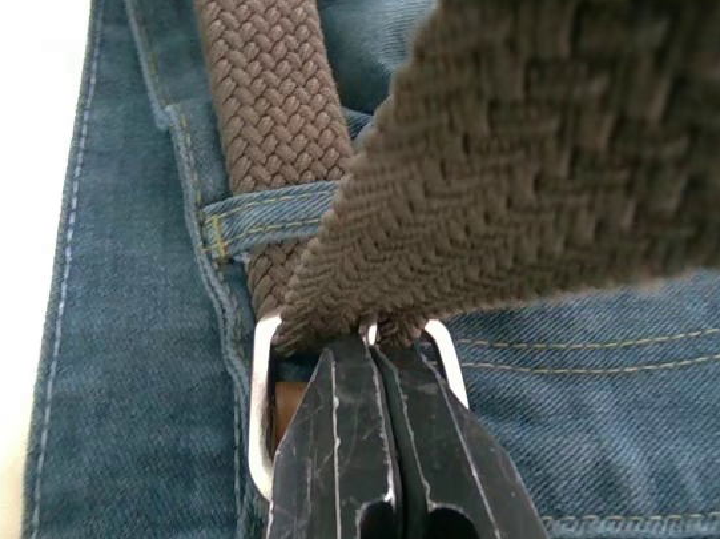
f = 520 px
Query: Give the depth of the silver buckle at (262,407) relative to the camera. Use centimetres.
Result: Approximately 8.4 centimetres.
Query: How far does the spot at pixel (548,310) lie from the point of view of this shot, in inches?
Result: Maybe 4.3 inches.
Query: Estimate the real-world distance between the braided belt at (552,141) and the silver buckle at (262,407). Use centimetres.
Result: Roughly 6.0 centimetres in a straight line.
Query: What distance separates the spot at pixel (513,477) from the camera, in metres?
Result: Looks like 0.063 metres.
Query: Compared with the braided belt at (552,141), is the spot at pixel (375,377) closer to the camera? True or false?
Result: False.
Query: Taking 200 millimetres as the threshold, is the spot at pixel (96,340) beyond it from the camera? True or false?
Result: False.
